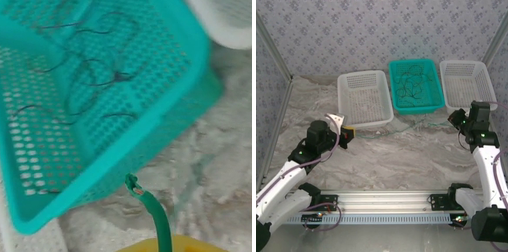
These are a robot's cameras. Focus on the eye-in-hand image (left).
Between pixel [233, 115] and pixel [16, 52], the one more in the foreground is pixel [233, 115].
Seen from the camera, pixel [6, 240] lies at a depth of 0.349 meters.
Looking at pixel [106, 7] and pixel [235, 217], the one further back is pixel [106, 7].
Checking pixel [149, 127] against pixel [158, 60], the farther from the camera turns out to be pixel [158, 60].
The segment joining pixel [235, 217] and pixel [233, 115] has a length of 0.095 meters.
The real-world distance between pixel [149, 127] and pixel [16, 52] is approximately 0.341 meters.
